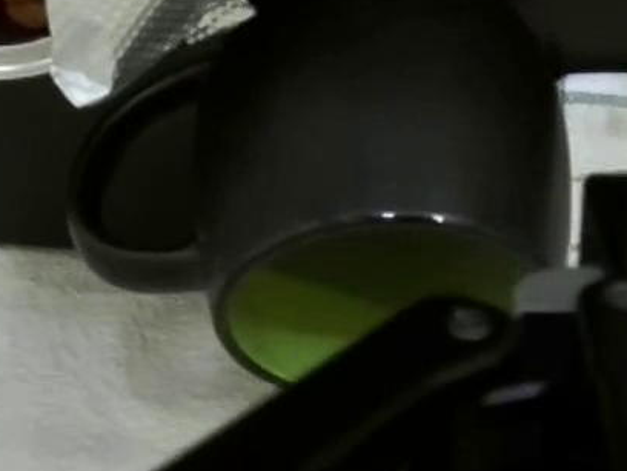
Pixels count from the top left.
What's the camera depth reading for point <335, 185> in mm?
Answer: 260 mm
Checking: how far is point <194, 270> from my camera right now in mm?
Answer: 304 mm
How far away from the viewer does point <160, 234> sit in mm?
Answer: 446 mm
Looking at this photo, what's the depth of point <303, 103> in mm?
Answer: 274 mm
